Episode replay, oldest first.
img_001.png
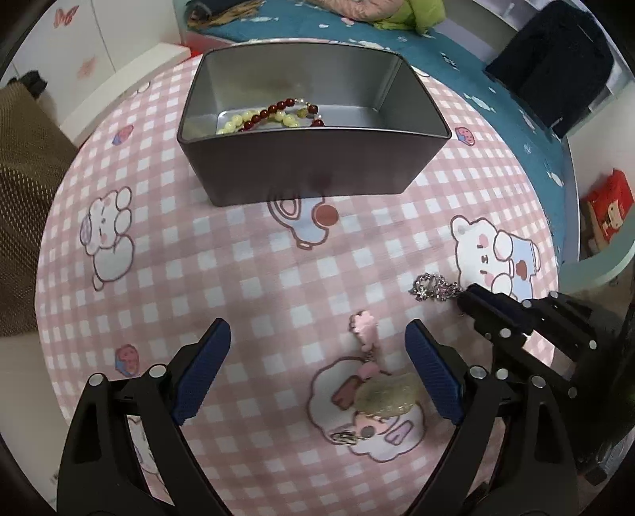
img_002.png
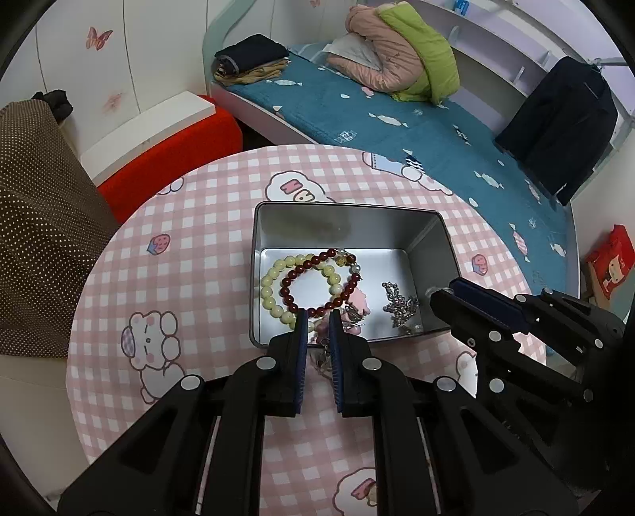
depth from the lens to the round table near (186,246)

approx. 20.5 cm

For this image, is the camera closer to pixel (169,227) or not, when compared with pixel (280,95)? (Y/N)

Y

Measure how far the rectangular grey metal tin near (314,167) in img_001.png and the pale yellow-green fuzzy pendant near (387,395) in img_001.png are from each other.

approx. 14.3 cm

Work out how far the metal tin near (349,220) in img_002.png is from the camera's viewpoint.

approx. 18.4 cm

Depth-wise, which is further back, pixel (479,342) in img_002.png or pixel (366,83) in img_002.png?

pixel (366,83) in img_002.png

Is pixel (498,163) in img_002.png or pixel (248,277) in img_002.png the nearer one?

pixel (248,277) in img_002.png

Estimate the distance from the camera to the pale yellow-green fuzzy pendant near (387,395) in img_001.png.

approx. 13.0 cm

